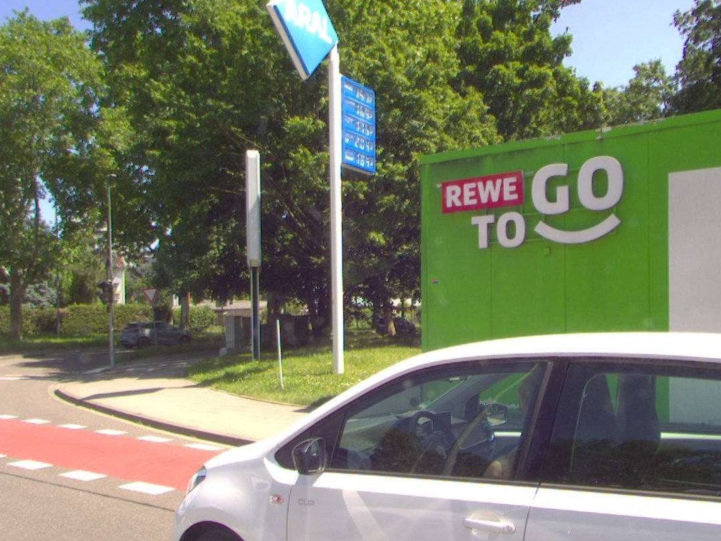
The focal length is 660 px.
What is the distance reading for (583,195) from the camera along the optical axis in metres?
8.84

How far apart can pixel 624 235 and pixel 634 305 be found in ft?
2.91

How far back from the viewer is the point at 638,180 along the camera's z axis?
8521 millimetres

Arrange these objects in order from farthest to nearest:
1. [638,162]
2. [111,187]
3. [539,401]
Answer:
[111,187] → [638,162] → [539,401]

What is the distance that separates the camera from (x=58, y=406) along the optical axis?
1277 centimetres

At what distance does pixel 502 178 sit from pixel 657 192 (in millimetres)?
2099

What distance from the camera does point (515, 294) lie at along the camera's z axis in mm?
9432

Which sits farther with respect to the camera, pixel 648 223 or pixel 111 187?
pixel 111 187

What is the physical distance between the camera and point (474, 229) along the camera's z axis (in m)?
9.83

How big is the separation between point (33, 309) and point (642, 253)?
193ft

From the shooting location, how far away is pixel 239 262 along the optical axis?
24840mm

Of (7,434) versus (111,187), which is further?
(111,187)

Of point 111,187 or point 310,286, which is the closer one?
point 310,286

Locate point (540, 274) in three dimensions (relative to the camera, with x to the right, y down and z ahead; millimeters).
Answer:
(2560, 54, 9253)

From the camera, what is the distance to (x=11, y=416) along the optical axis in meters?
11.3

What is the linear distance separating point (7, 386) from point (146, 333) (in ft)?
66.6

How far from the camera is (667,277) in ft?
27.1

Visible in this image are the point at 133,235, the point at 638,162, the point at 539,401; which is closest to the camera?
the point at 539,401

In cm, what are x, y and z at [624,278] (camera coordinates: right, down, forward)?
(349, 10, 855)

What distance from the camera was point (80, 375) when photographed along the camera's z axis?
66.9ft

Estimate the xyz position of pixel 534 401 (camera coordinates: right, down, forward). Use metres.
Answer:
(0.70, 0.50, 2.58)

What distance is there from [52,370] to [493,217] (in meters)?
18.7

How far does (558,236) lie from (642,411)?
6670 millimetres
